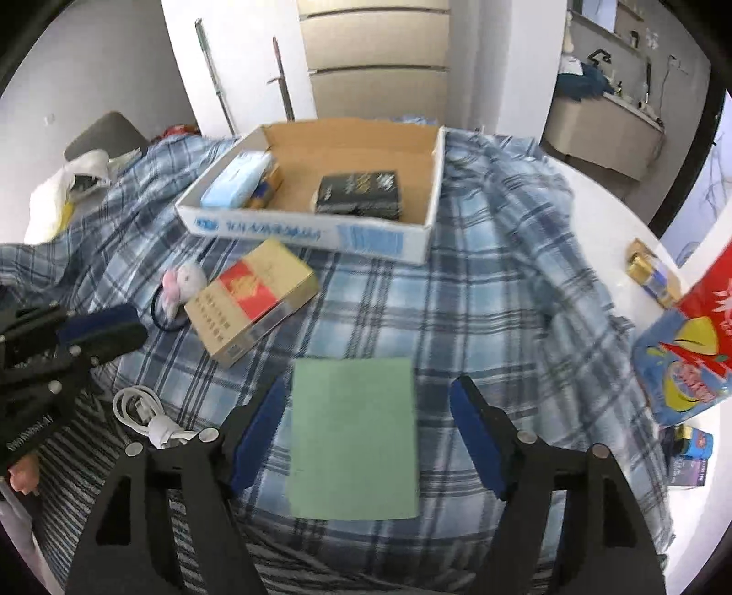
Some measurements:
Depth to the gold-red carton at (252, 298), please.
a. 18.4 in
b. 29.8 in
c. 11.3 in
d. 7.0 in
d.
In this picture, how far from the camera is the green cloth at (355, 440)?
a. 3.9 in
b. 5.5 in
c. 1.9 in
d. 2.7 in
b.
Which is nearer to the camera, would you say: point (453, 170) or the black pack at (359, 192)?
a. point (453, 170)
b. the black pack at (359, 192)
b.
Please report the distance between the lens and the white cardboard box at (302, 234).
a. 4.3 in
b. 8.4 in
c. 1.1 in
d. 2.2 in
b.
